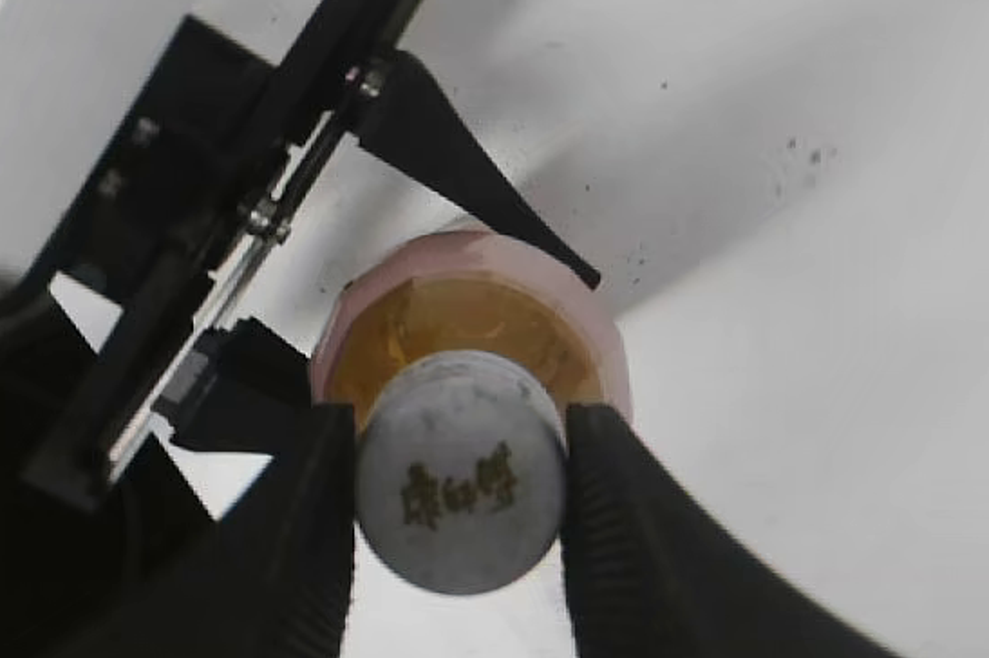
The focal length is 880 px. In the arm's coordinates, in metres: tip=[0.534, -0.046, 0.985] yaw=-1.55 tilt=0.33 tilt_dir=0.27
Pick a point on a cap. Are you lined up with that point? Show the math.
Cap: pixel (458, 488)
Going straight down, the gripper lands at: (464, 473)
Offset right in the picture ~ 0.000 m
Offset up in the picture ~ 0.002 m
Picture right, in the arm's axes = (cos(yaw), sin(yaw)) = (cos(-1.55), sin(-1.55)) = (0.021, -1.000)
Picture up, in the arm's axes = (-sin(yaw), cos(yaw)) = (1.000, 0.021)
Move = offset right * picture right + offset up * picture up = 0.000 * (0.021, -1.000) + 0.002 * (1.000, 0.021) = (0.002, 0.000) m
New position = tip + move = (0.534, -0.046) + (0.002, 0.000) = (0.536, -0.046) m
Length of the move = sqrt(0.002**2 + 0.000**2) = 0.002 m
Lined up (within 0.02 m)? 0.002 < 0.02, so yes
